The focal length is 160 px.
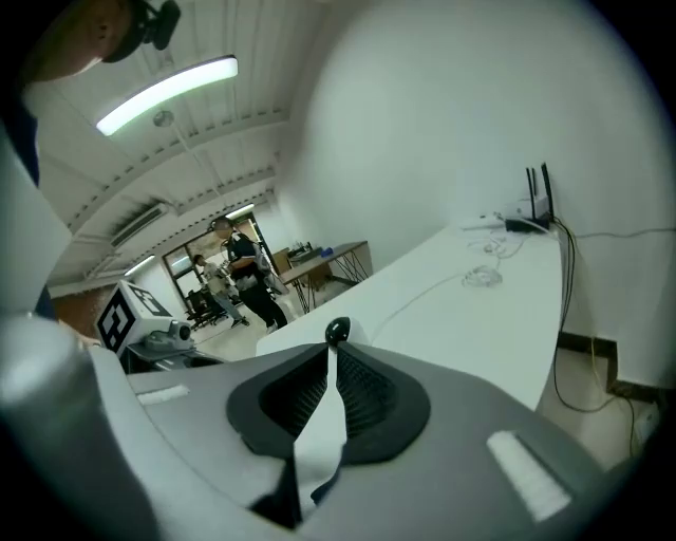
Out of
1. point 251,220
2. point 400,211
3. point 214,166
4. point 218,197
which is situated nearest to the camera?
point 400,211

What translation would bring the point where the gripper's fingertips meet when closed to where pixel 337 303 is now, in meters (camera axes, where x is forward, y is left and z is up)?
(0.455, -0.009, -0.079)

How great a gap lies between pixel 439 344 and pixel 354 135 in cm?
152.5

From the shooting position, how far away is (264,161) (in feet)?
9.19

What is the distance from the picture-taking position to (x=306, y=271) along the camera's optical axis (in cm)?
155.8

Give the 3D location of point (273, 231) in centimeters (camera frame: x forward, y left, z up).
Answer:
(430.6, 180.6, 98.8)

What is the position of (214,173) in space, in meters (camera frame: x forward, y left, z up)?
(2.307, 2.270, 1.733)

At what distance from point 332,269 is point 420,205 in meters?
2.20

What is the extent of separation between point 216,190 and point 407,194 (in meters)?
3.62

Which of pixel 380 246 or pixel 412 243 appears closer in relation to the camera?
pixel 412 243

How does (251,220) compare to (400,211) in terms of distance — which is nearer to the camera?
(400,211)

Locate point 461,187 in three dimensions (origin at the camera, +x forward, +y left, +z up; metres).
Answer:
(0.699, -0.683, 0.437)

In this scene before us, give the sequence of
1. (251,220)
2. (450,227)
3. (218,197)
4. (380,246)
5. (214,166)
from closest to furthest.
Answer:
(450,227), (380,246), (214,166), (218,197), (251,220)

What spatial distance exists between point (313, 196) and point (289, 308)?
6.182 ft

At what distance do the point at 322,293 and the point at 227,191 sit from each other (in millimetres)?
3022

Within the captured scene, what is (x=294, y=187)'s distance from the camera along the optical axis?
107.06 inches

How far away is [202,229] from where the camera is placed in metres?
3.56

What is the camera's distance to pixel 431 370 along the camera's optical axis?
6.1 centimetres

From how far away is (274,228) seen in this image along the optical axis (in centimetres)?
430.1

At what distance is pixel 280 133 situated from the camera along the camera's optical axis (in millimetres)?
2156

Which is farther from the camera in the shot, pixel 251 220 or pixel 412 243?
pixel 251 220

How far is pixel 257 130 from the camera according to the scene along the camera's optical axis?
5.449ft

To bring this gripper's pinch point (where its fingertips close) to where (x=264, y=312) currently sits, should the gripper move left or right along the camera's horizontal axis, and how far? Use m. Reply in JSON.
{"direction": "left", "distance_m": 0.809}

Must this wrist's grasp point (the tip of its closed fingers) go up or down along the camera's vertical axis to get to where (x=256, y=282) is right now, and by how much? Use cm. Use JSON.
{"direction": "down", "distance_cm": 10.9}

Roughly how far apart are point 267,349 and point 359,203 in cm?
145.8

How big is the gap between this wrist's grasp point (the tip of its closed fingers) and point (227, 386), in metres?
0.07

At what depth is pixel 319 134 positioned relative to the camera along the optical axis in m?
1.46
